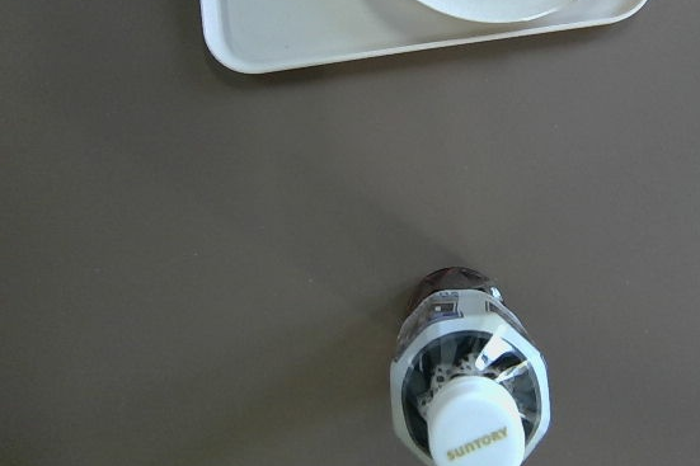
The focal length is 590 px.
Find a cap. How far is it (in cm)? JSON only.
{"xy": [473, 418], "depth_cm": 18.3}
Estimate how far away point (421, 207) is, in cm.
39.6
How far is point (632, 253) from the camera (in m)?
0.386
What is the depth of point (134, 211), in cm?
40.7
